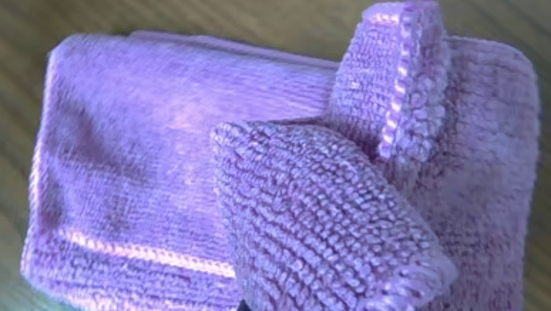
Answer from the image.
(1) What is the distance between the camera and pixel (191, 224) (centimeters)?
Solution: 15.5 centimeters
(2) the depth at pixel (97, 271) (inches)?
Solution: 6.2 inches
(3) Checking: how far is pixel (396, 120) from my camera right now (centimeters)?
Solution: 8.3 centimeters
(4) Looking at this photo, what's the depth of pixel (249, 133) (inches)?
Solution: 3.5 inches
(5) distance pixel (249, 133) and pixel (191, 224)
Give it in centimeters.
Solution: 7.5 centimeters
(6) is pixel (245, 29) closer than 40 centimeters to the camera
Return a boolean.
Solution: true
